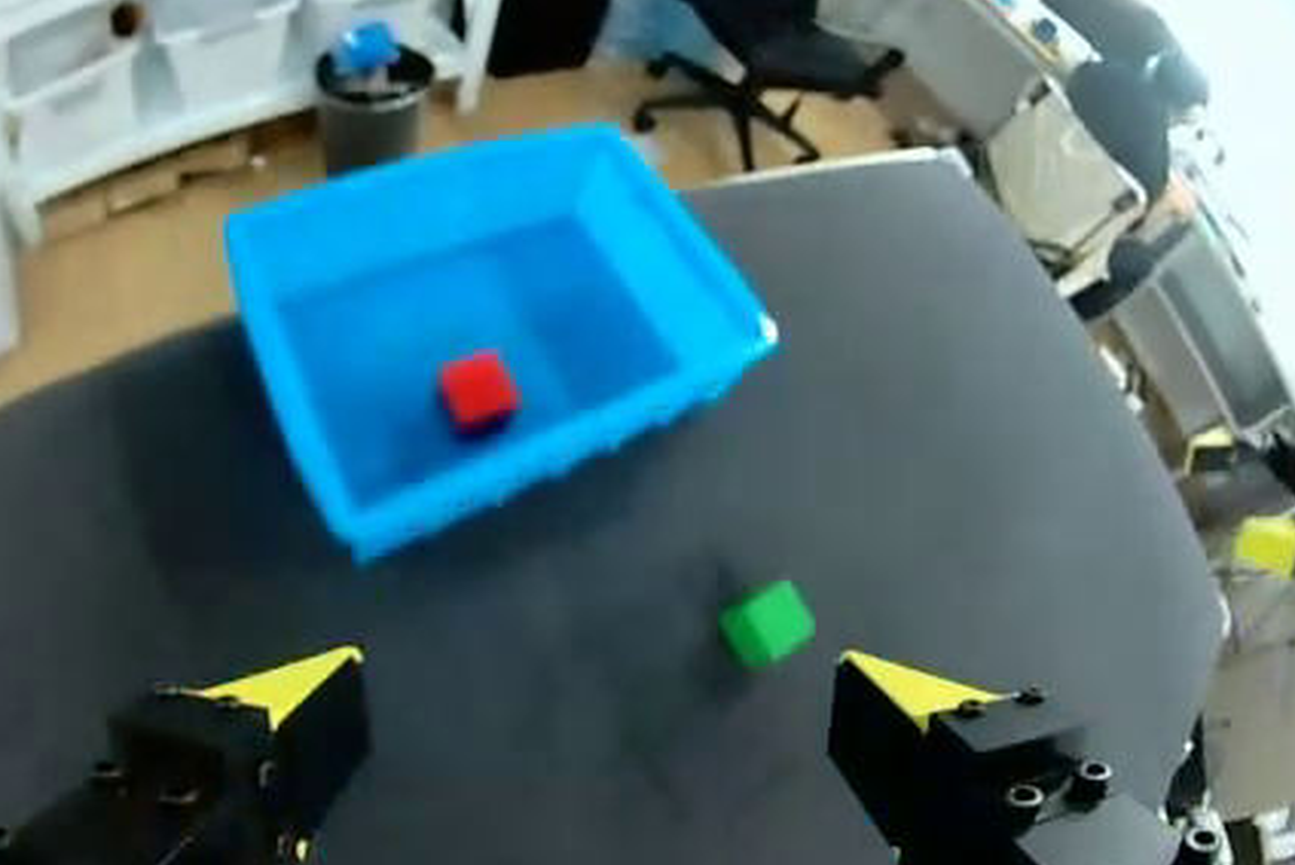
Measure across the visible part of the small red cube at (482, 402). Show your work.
Real size ≈ 3.6 cm
Opposite edges: (464, 357), (493, 428)
Apparent size = √((493 - 464)² + (428 - 357)²) = 77 px
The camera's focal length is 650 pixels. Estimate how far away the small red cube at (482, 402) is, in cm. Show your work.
Distance from the camera = focal length · real size / apparent size = 650 · 3.6 / 77 = 30.4 cm
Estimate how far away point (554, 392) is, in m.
0.346
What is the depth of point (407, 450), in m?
0.307
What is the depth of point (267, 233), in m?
0.268
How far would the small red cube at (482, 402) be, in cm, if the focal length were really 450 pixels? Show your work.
Distance from the camera = focal length · real size / apparent size = 450 · 3.6 / 77 = 21.0 cm
